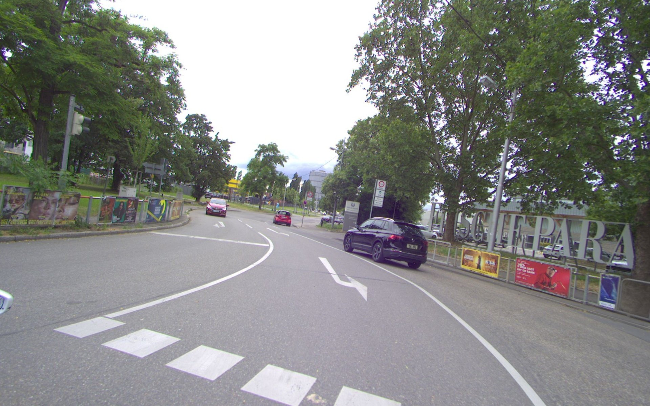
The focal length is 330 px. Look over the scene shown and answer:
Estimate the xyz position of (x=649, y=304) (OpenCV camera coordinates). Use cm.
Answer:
(826, 227, 853)

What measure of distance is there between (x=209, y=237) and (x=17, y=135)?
18563mm

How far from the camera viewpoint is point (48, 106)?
12925 mm

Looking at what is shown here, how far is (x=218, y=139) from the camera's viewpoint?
4625 centimetres

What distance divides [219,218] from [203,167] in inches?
913

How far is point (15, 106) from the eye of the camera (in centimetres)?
1455

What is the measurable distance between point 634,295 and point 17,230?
15245mm

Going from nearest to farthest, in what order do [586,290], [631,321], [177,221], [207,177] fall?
1. [631,321]
2. [586,290]
3. [177,221]
4. [207,177]

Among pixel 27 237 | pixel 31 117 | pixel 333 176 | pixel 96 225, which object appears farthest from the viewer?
pixel 333 176

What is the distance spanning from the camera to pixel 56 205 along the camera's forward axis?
864 centimetres

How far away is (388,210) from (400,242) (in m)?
31.5

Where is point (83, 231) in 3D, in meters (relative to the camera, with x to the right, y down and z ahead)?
(-6.76, 0.52, 9.29)

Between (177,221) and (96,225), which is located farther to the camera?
(177,221)

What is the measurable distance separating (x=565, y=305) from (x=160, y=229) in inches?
549

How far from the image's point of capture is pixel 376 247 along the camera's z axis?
12353mm

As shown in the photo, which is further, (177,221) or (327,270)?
(177,221)

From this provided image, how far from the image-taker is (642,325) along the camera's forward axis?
27.3 feet

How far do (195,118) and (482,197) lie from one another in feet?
129

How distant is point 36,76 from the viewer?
12520 millimetres

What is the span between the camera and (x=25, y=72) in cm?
1165

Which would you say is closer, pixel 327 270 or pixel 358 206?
pixel 327 270

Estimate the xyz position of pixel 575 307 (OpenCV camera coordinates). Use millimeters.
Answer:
(7197, 2648, 9664)

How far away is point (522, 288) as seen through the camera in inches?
458
